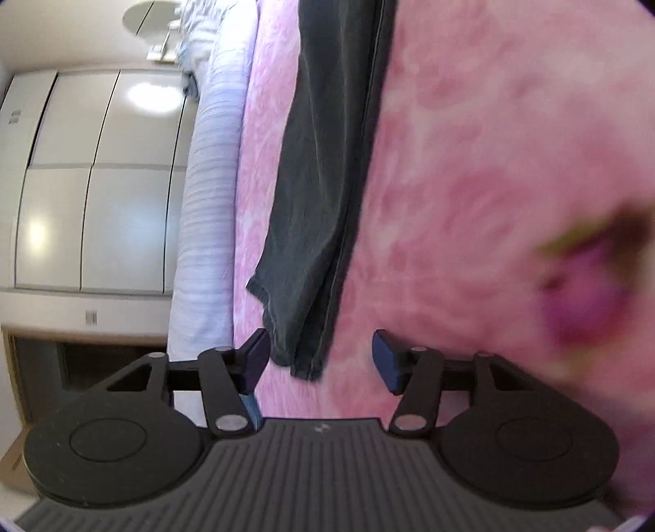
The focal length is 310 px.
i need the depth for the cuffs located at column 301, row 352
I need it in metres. 0.232
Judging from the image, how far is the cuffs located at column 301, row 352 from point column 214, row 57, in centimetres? 80.6
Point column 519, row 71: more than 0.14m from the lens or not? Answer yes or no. no
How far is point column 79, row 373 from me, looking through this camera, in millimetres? 1609
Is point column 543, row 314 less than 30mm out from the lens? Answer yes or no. no
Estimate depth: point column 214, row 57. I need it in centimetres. 65.4
